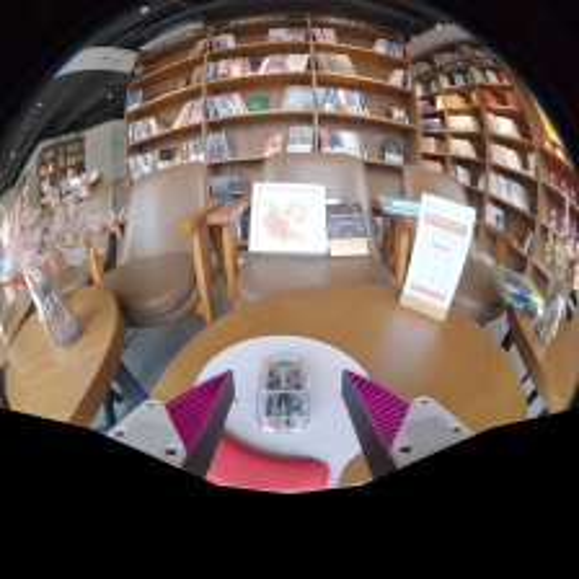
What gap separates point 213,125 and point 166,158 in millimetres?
519

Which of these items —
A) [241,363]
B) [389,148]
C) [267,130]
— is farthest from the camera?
[267,130]

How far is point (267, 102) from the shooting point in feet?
4.715

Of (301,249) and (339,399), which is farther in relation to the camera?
(301,249)

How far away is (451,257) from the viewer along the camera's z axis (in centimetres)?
32.4

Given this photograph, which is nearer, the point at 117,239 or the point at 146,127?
the point at 117,239

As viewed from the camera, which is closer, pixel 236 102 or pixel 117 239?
pixel 117 239

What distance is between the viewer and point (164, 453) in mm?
57

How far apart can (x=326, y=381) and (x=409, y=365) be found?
5.13 inches

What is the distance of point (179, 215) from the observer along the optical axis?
2.983ft

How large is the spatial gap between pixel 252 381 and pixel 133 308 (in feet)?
1.784

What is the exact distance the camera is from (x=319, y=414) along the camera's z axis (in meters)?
0.234

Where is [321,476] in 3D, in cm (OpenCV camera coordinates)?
(3.1, 18.4, 16.0)

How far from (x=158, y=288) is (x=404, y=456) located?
77.9cm

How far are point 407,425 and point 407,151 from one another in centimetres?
226.8

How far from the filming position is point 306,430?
0.218 meters

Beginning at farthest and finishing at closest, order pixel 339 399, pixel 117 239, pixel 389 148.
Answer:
pixel 389 148
pixel 117 239
pixel 339 399

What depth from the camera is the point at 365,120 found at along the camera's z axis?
1.411 m

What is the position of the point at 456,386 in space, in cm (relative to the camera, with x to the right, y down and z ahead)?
(24.6, 14.5, 24.0)

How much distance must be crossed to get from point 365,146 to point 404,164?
41.2 centimetres

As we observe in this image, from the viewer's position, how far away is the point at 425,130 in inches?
91.43

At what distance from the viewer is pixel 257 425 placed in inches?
8.74

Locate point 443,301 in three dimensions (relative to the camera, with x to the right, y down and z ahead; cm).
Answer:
(30.0, 2.5, 36.7)
